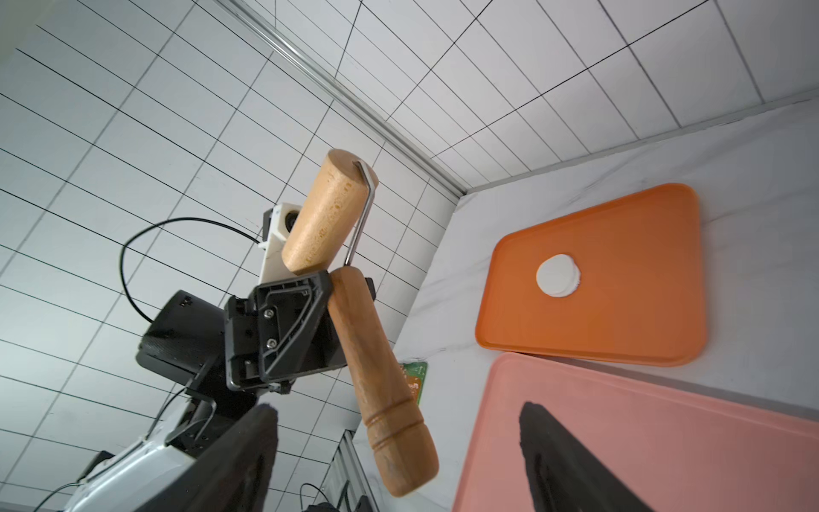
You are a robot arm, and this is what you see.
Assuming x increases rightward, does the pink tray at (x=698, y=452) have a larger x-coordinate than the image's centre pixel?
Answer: yes
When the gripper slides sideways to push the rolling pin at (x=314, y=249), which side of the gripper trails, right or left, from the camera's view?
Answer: right
